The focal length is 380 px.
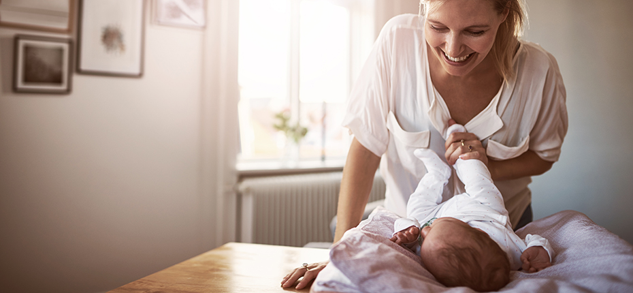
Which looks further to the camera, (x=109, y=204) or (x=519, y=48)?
(x=109, y=204)

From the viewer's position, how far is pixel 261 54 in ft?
11.0

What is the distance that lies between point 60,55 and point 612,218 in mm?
2933

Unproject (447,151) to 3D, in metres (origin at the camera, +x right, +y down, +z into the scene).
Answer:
(0.37, 0.01, 1.08)

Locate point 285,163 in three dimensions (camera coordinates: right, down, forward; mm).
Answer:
(-264, 142, 3281)

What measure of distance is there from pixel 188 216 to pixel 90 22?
1459 millimetres

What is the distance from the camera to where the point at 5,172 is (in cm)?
223

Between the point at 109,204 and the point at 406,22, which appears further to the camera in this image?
the point at 109,204

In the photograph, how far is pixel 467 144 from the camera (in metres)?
1.07

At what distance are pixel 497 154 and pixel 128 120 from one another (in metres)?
2.33

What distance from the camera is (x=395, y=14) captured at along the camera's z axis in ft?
11.4

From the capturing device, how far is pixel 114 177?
2.56 m

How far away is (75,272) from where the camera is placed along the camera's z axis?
2.46 metres

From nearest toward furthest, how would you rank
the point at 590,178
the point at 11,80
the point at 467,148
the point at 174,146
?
the point at 467,148 < the point at 590,178 < the point at 11,80 < the point at 174,146

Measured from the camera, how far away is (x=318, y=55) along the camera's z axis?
3.58 metres

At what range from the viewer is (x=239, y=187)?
287 centimetres

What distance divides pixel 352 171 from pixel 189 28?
211cm

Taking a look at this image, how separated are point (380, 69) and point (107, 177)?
212 centimetres

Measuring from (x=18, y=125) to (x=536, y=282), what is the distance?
268 cm

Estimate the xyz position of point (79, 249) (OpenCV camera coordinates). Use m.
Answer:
(-1.52, 0.66, 2.47)

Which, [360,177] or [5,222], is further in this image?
[5,222]

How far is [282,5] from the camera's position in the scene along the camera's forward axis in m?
3.44

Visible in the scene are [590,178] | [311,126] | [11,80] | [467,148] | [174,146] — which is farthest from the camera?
[311,126]
